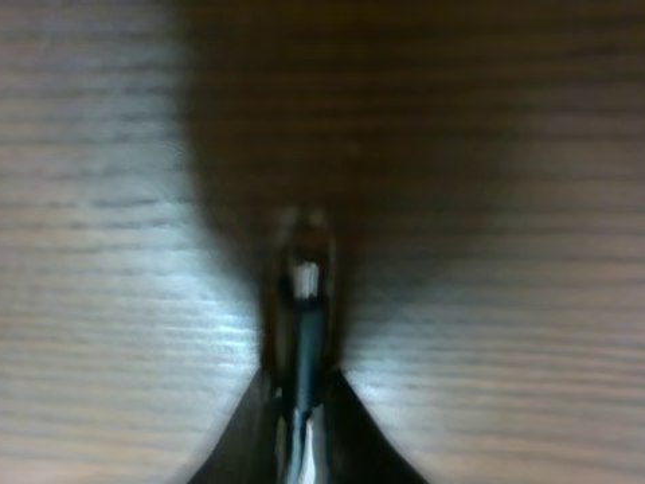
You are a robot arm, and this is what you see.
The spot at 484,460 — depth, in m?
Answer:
0.107 metres.
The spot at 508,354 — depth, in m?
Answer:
0.086 metres.
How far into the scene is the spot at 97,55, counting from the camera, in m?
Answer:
0.055 metres.
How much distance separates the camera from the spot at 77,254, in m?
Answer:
0.073 metres.
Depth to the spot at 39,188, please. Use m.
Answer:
0.066 metres.
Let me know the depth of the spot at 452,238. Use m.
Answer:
0.071 metres.
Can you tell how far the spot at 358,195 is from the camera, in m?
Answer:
0.067 metres.
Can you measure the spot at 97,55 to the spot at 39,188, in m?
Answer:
0.025 metres.
